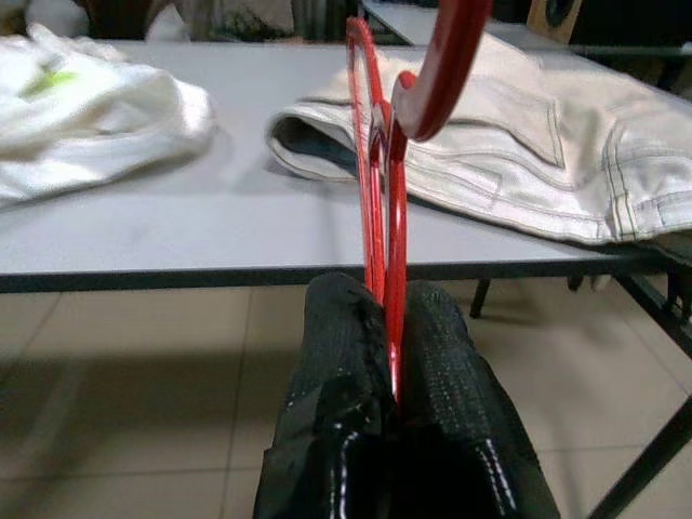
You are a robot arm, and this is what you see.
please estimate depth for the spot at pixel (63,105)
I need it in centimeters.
32.9 cm
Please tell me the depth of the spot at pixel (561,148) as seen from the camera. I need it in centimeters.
40.4 cm
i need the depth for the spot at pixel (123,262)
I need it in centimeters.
27.9 cm
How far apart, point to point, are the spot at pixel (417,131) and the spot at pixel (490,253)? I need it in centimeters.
26.3 cm
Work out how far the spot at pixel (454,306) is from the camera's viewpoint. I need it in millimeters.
81 mm
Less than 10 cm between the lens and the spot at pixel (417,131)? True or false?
true
